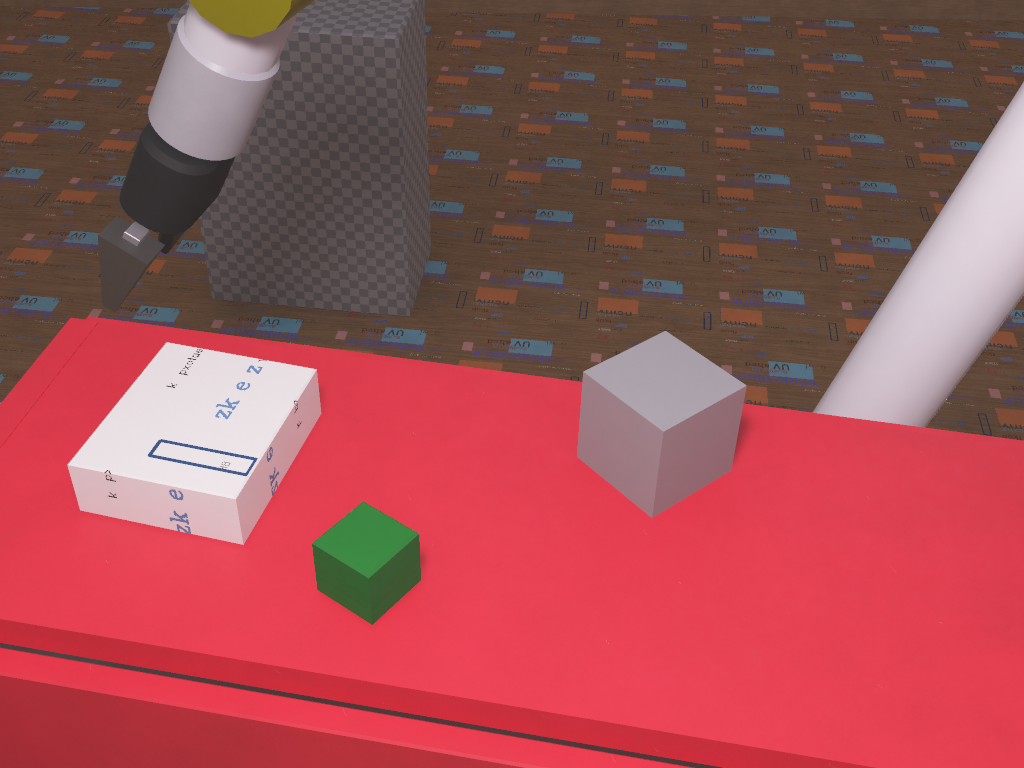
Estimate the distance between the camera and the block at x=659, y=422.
The depth is 475 millimetres.
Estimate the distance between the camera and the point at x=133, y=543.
The depth is 483 millimetres.
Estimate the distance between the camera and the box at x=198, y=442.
The depth is 491 millimetres.
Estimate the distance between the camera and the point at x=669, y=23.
The depth is 3688 millimetres.
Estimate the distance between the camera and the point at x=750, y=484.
The depth is 517 millimetres.
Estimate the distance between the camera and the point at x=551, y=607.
The depth is 462 millimetres.
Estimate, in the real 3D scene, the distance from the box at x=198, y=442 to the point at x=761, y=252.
~2319 millimetres
